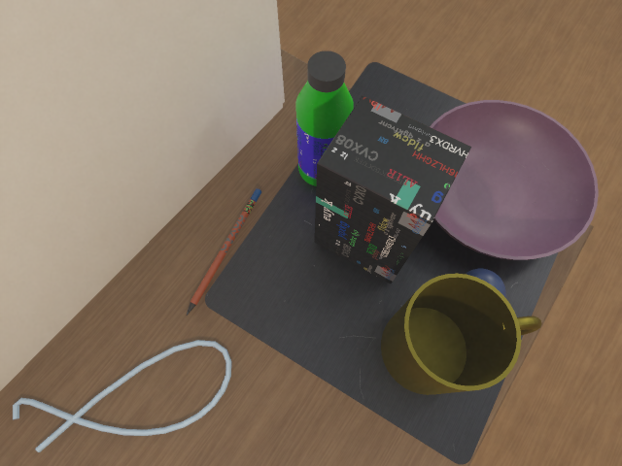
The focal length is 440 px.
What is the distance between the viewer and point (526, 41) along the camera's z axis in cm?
134.9

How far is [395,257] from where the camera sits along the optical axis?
377 millimetres

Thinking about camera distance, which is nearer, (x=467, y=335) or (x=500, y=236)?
(x=467, y=335)

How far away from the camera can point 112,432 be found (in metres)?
0.387

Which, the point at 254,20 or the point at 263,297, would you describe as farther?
the point at 263,297

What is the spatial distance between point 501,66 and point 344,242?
116.1cm

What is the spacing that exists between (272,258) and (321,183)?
143mm

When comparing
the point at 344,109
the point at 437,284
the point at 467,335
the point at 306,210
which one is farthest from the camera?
the point at 306,210

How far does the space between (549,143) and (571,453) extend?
78.8 cm

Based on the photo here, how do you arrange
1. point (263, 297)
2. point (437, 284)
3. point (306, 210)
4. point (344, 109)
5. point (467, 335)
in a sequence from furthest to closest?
point (306, 210) → point (263, 297) → point (467, 335) → point (344, 109) → point (437, 284)

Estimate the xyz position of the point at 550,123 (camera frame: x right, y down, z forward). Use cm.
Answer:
(24.9, -11.4, 46.3)

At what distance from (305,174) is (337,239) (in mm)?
92

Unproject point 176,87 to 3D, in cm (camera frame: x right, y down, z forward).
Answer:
(-10.6, -11.4, 34.9)

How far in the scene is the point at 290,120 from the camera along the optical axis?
51.2 centimetres

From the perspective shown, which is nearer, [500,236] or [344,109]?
[344,109]

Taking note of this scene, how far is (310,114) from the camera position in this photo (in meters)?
0.373

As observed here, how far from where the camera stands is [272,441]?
0.389 m

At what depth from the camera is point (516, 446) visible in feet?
3.090

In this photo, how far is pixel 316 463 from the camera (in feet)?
1.257

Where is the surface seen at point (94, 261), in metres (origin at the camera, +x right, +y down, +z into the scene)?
(-0.195, 0.026, 0.401)

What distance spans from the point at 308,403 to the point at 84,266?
234 mm

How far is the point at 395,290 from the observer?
439 millimetres

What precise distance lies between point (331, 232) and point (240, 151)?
0.161 metres
